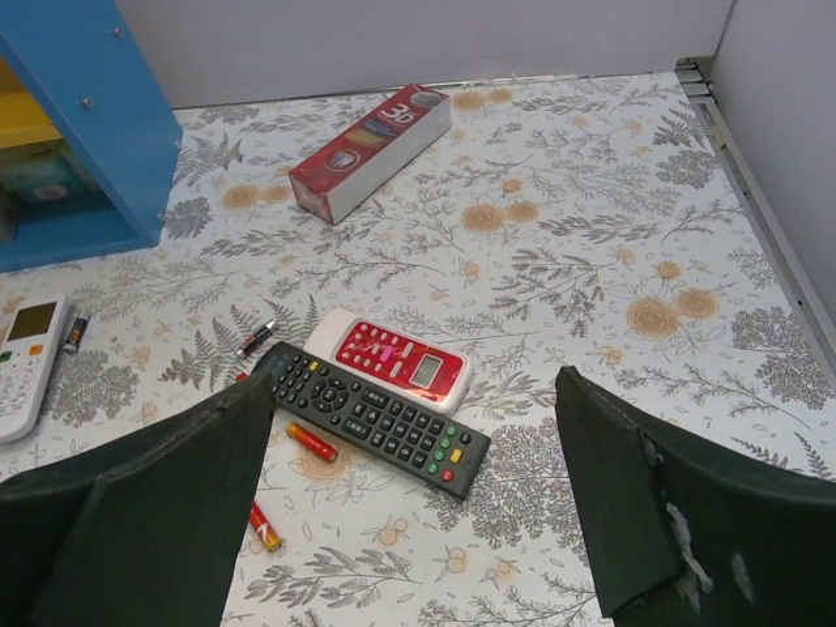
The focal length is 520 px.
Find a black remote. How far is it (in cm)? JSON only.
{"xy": [380, 421], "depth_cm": 36.4}
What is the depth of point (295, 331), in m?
0.44
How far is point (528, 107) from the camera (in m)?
0.60
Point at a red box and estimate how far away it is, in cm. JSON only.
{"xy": [369, 149], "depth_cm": 51.8}
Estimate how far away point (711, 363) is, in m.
0.39
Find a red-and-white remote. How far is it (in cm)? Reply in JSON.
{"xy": [393, 359], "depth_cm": 39.7}
